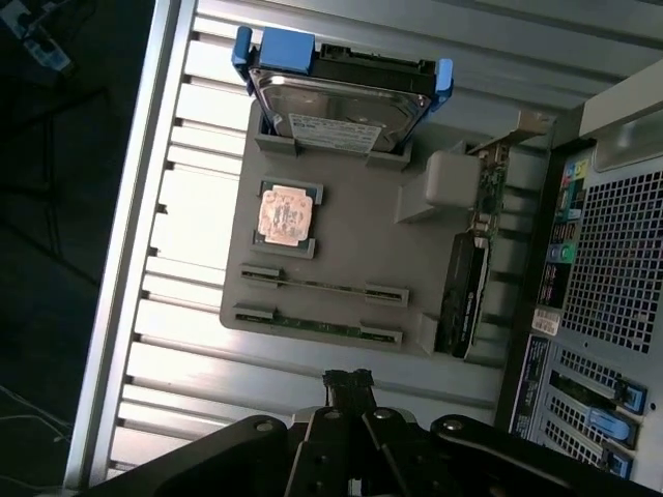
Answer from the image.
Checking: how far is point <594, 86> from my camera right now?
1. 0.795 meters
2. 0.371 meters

2

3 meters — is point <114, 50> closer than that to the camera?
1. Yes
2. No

1

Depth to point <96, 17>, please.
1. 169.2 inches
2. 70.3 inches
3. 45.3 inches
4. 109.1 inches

3

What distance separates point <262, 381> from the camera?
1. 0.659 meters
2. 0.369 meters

2

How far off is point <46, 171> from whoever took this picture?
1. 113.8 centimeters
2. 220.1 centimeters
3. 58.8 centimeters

1

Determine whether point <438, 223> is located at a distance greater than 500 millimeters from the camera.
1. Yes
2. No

2

